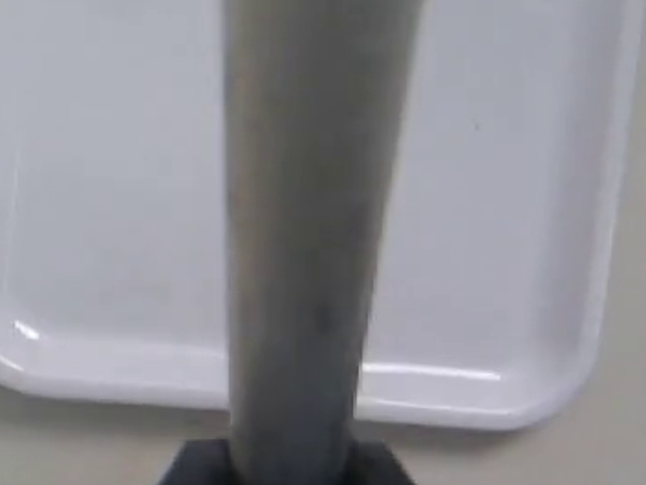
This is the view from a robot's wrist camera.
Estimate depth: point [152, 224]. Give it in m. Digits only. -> 0.263
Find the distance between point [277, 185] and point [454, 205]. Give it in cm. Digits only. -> 21.4
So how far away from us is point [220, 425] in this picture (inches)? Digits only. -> 10.7
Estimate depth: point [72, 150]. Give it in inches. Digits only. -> 10.2
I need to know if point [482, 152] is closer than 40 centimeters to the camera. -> Yes.
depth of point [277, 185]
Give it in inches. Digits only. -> 2.8
